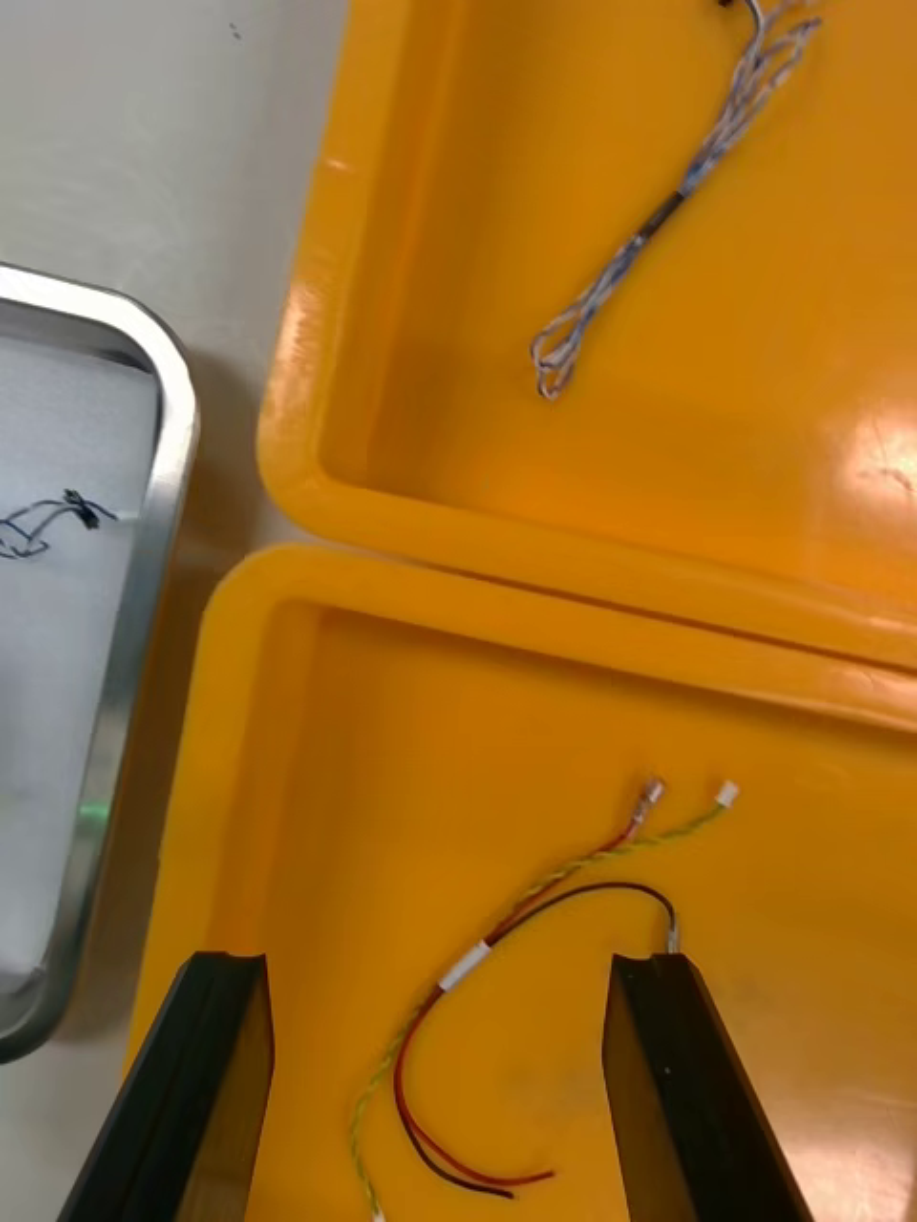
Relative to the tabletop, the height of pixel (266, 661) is 6.3 cm.
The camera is 26.4 cm above the tabletop.
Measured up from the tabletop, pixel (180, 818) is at 6.7 cm.
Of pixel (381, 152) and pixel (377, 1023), pixel (381, 152) is higher.
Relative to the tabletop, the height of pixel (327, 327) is 6.8 cm.
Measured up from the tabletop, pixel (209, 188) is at 0.0 cm.
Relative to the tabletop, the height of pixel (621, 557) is 6.8 cm.
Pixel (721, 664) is 7.0 cm above the tabletop.
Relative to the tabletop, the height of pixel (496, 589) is 6.8 cm.
